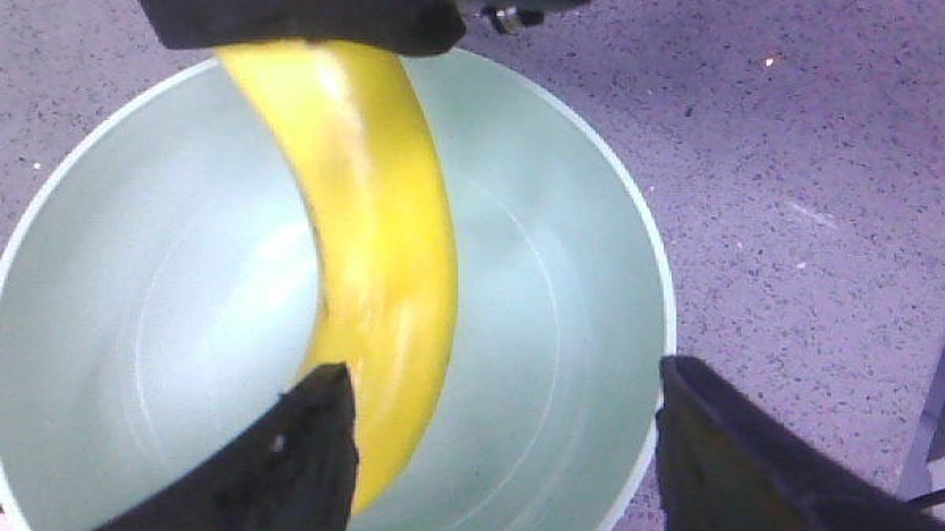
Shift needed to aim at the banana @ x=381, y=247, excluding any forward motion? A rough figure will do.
3 cm left, then 1 cm up

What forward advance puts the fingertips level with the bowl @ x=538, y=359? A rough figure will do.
Approximately 16 cm

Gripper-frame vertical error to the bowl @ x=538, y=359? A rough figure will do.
8 cm down

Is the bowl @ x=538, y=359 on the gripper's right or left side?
Right

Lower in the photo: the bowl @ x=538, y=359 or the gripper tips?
The gripper tips

